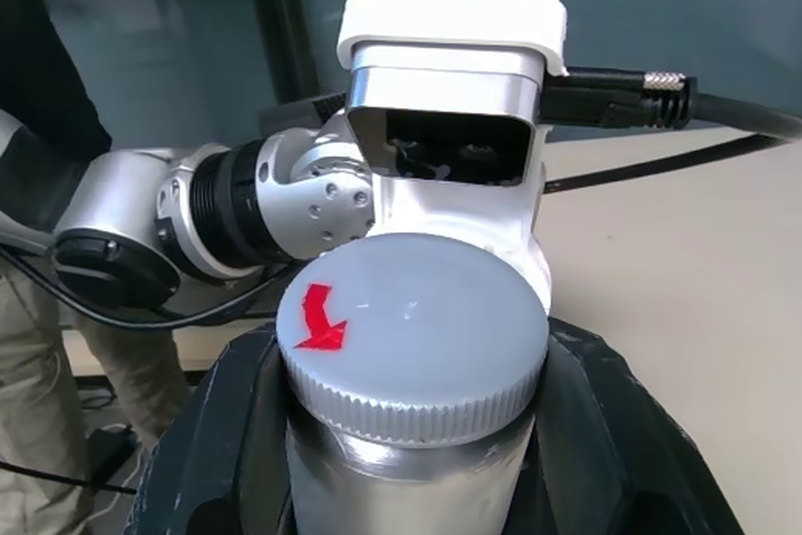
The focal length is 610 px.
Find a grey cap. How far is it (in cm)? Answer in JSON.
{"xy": [414, 335], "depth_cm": 11.4}
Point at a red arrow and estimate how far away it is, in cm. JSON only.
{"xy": [324, 335], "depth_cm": 11.4}
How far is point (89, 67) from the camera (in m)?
1.349
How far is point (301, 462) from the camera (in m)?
0.123
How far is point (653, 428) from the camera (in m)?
0.088
